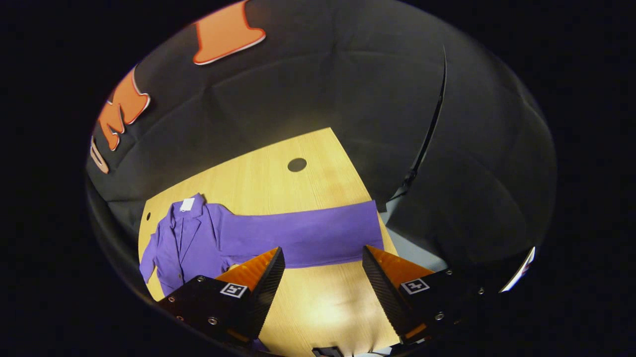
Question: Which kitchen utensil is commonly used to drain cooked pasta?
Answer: A colander

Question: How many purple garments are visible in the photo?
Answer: One purple garment is visible.

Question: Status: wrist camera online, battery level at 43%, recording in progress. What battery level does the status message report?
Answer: The status message reports a battery level of 43%.

Question: How far from the camera would you say the spot at 187,204 is?
Answer: 15.8in

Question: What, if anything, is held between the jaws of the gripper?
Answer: The gripper does not appear to be holding anything between its jaws.

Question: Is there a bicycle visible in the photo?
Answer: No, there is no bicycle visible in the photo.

